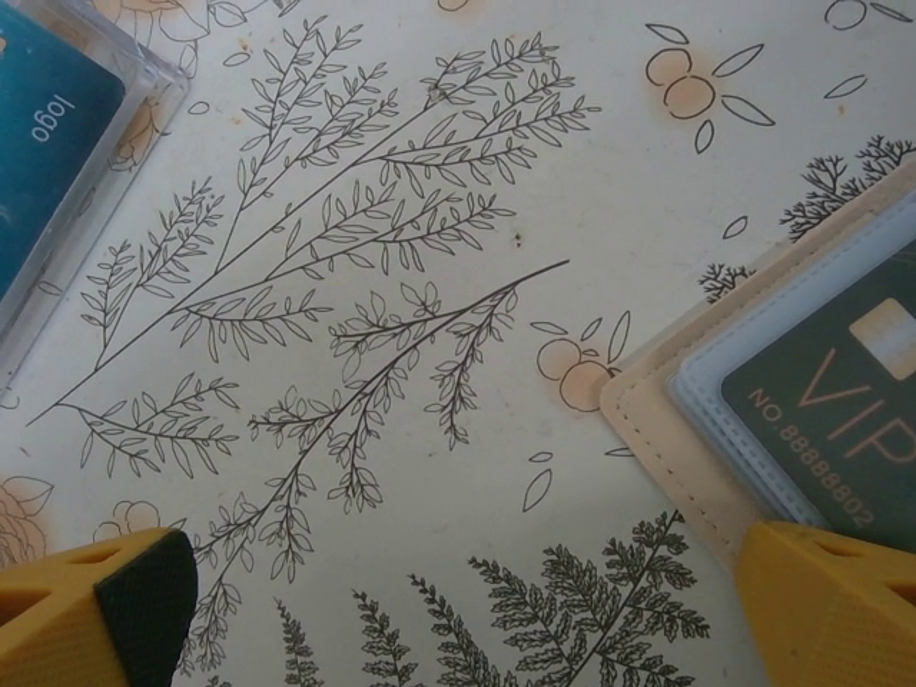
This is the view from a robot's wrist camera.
Query: In 'the dark green card at 825,397 is ___ the camera than the credit card at 62,99', which phrase, closer to or farther from, would make the sentence right?
1: farther from
2: closer to
Result: 2: closer to
Query: Would shifting the gripper to the left, as the camera sees it, shrink its sideways misalignment with the dark green card at 825,397?
1: yes
2: no
Result: 2: no
Query: Scanning the image like a line of English text, which would you come to first, the credit card at 62,99 or the dark green card at 825,397?
1: the credit card
2: the dark green card
Result: 1: the credit card
Query: If someone said the dark green card at 825,397 is nearer the camera than the credit card at 62,99, would they be right or wrong?
1: wrong
2: right
Result: 2: right
